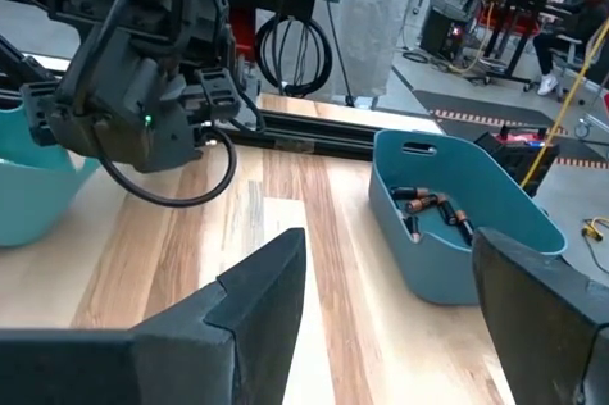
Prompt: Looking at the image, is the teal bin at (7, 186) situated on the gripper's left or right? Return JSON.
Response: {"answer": "left"}

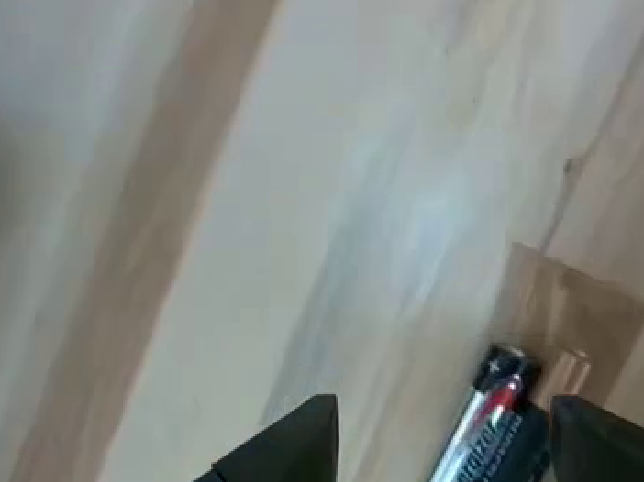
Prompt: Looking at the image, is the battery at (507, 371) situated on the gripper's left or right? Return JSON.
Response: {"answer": "right"}

